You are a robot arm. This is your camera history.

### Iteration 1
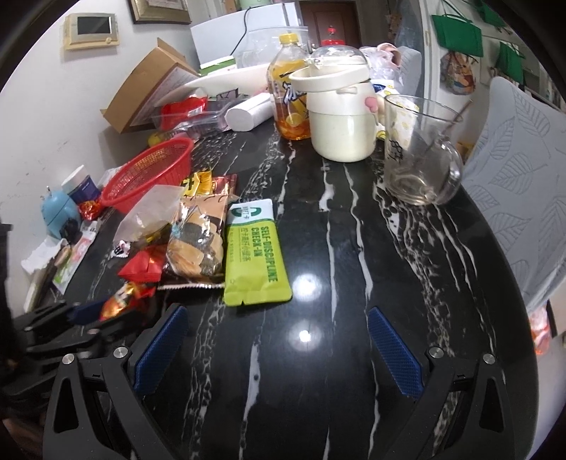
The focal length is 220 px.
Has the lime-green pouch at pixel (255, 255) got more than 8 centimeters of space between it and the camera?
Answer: Yes

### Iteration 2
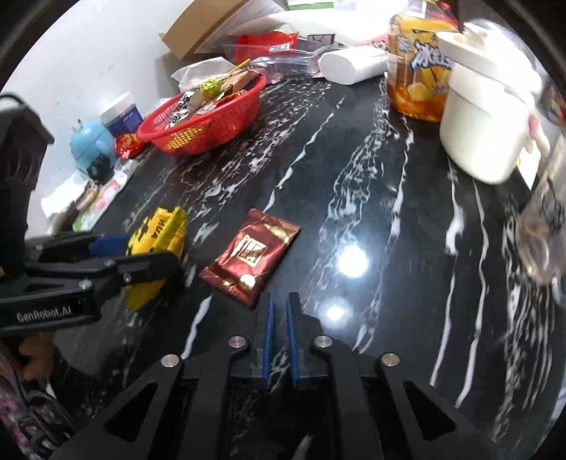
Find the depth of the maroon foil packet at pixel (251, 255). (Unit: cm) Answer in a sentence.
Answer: It's 14.2 centimeters away.
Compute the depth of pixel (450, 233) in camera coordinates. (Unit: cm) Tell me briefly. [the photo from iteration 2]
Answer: Approximately 12.8 centimeters.
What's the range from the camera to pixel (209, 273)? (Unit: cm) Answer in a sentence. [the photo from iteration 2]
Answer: I'd estimate 14.7 centimeters.
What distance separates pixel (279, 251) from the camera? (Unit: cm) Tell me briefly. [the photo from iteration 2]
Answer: 14.3 centimeters, roughly.
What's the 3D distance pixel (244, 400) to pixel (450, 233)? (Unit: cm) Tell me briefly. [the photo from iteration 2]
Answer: About 18.1 centimeters, straight-line.
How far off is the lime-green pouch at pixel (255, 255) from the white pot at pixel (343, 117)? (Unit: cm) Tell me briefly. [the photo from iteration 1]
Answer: About 19.3 centimeters apart.
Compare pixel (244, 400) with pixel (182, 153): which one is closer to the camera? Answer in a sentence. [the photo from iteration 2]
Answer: I'd say pixel (244, 400).
